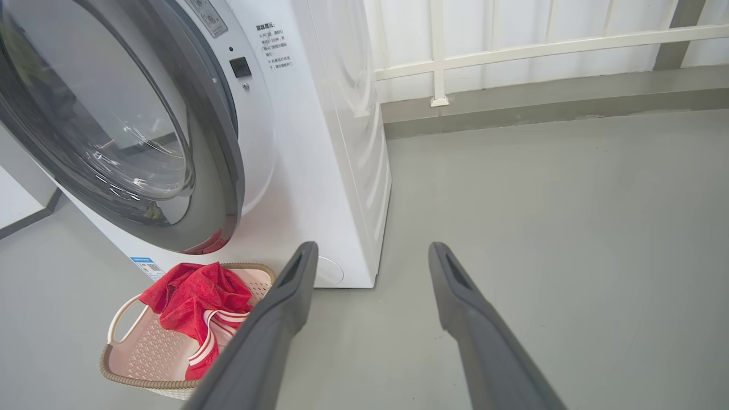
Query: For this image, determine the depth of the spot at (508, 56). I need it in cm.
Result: Depth: 94.1 cm.
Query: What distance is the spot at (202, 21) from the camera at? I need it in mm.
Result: Maybe 308 mm.
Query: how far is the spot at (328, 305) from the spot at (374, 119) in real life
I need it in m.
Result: The distance is about 0.407 m.
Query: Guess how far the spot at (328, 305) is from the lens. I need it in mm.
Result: I'd say 559 mm.
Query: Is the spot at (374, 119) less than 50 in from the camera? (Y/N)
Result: Y
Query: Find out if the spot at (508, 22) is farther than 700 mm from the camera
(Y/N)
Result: Y
